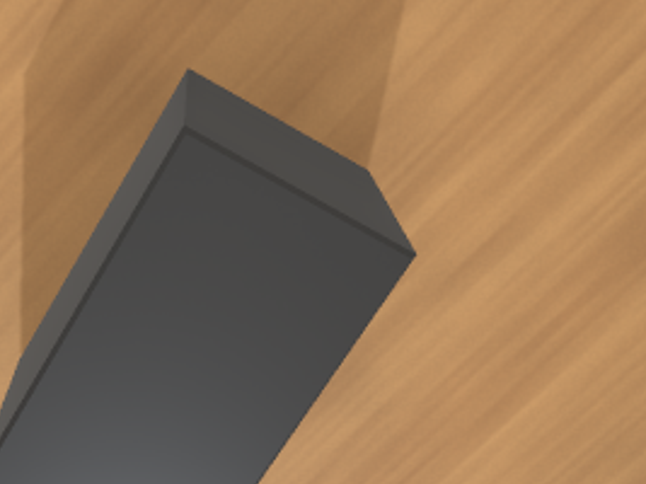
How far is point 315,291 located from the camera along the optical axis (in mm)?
140

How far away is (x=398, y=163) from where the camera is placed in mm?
180

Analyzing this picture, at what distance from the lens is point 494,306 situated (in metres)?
0.19

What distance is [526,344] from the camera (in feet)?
0.65

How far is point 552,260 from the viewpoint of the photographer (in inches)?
7.51

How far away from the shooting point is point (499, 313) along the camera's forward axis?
19.4cm

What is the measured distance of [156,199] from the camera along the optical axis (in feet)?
0.43

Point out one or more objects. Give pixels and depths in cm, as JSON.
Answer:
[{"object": "box", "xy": [197, 318], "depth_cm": 13.9}]
